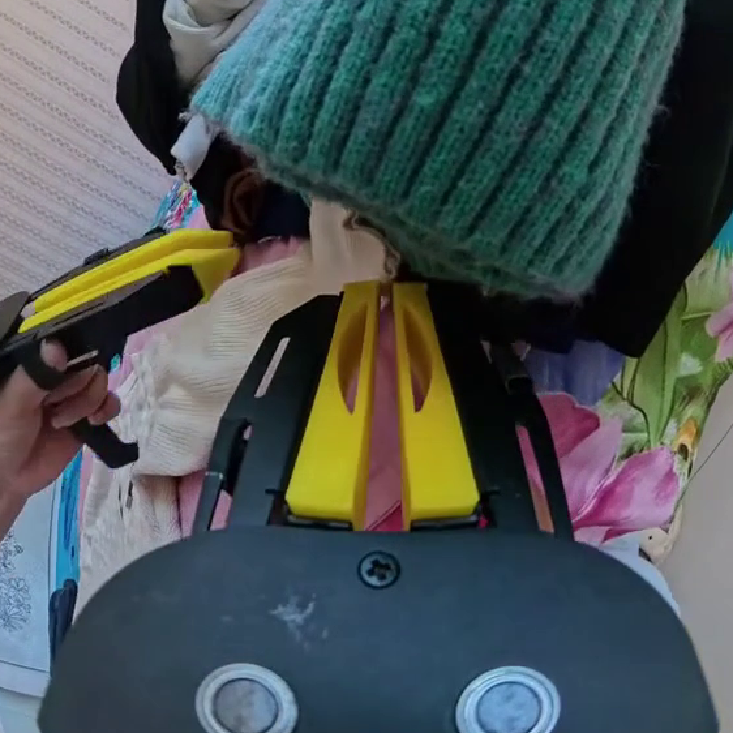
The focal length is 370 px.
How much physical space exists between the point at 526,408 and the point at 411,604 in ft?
0.166

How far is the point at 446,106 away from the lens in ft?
0.190

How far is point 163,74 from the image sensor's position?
0.233 metres

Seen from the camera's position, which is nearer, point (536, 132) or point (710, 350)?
point (536, 132)

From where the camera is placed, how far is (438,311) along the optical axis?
0.102 meters

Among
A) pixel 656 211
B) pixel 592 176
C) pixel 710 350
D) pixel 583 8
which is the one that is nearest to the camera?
pixel 583 8

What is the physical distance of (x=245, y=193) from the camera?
1.026 feet

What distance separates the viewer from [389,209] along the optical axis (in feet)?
0.252

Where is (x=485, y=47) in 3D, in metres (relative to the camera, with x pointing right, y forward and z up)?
(0.022, 0.048, 0.057)

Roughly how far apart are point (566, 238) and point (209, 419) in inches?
13.71

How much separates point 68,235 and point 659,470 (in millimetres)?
2227

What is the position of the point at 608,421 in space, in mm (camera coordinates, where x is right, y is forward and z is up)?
(126, 171, -35)

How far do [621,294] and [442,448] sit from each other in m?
0.090

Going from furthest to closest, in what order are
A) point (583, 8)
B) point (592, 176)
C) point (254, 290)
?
point (254, 290), point (592, 176), point (583, 8)

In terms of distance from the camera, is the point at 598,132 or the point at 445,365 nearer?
the point at 598,132

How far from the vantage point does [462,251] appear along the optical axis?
0.283ft

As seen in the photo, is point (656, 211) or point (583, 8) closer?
point (583, 8)

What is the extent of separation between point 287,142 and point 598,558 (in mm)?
100

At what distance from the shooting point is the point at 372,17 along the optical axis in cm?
4.9

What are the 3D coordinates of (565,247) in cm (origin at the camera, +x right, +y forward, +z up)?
(4.8, 7.7, 2.7)

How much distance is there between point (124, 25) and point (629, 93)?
196.6cm

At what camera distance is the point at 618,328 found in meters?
0.117

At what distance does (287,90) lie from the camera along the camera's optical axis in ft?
0.209
